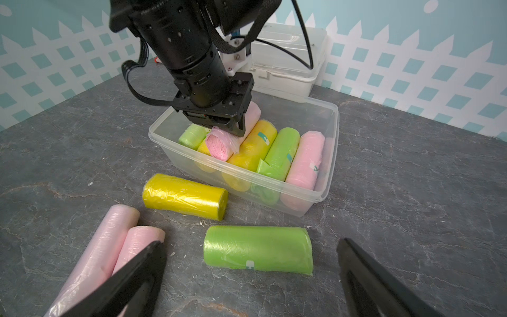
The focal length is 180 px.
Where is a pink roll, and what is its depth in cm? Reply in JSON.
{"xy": [222, 142], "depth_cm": 28.6}
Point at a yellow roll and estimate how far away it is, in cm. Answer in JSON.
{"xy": [169, 193], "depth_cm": 27.8}
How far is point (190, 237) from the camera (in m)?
0.284
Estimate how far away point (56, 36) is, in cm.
50.3
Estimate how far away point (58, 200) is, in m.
0.324
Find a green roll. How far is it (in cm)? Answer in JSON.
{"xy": [238, 247], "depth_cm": 23.3}
